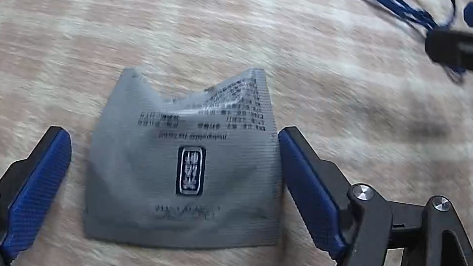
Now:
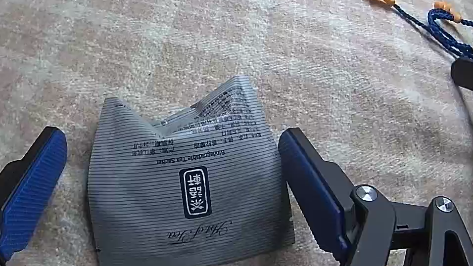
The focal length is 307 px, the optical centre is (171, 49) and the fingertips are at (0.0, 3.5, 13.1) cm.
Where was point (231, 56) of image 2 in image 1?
[139, 42]
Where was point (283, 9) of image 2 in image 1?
out of view
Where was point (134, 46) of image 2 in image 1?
[49, 41]
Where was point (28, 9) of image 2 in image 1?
out of view
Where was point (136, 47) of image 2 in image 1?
[51, 42]
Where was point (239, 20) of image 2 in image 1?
[151, 5]
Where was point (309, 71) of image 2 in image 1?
[224, 51]
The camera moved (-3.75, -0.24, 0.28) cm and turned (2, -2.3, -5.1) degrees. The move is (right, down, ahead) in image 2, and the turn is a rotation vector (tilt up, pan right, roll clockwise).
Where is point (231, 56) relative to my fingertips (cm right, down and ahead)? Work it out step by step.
Match in image 1: (139, 42)
Lens distortion: small
Without the rotation = (139, 42) rotated by (-2, 2.3, 5.1) degrees = (152, 50)
Disparity in x = 152 − 231 = -79 px
Pixels from centre = 152 − 171 = -19 px
Depth = (focal length × move right − pixels from centre × move ahead) ÷ disparity = (307 × (-3.75) − (-19) × 0.28) ÷ (-79) = (-1151.25 − (-5.32)) ÷ (-79) = -1145.93 ÷ (-79) = 14.5 cm
Right of the camera = (x − centre x) × depth ÷ focal length = (231 − 171) × 14.5 ÷ 307 = 2.8 cm
Down from the camera = (y − centre y) × depth ÷ focal length = (56 − 49) × 14.5 ÷ 307 = 0.3 cm
From the fingertips = (right, down, depth) − fingertips = (2.8, 0.3, 14.5) − (0.0, 3.5, 13.1) = (2.8, -3.2, 1.4) cm
Between the fingers? no
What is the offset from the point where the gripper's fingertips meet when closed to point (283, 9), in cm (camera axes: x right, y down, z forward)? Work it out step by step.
Match in image 1: out of view, so can't triangulate
Depth ≈ 16.1 cm
Right of the camera ≈ 6.2 cm
Down from the camera ≈ -2.2 cm
From the fingertips = (right, down, depth) − fingertips = (6.2, -2.2, 16.1) − (0.0, 3.5, 13.1) = (6.2, -5.7, 3.0) cm
Between the fingers? no
